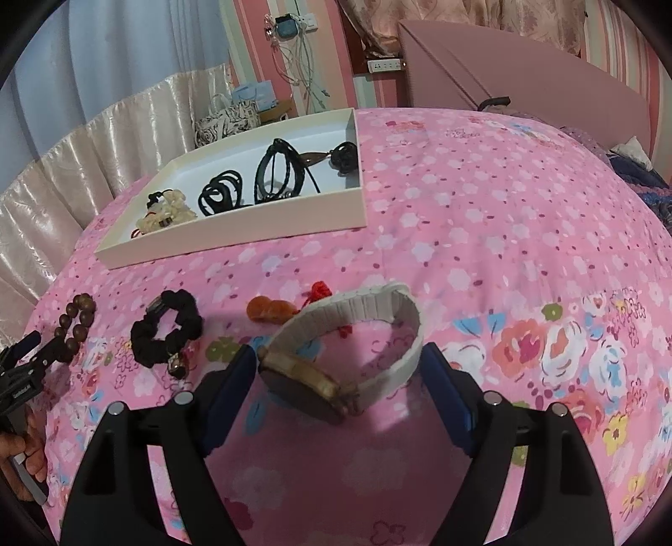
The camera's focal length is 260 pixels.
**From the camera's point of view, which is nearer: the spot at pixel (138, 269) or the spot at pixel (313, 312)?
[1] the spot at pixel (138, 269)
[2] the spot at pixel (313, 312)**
[2]

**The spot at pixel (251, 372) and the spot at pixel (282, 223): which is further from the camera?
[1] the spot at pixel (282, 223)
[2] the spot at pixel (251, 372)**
[1]

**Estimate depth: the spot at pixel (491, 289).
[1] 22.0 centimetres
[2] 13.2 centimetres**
[2]

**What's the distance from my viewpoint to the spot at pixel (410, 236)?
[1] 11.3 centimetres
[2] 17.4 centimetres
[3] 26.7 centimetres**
[2]

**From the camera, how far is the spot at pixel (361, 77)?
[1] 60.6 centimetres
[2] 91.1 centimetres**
[2]

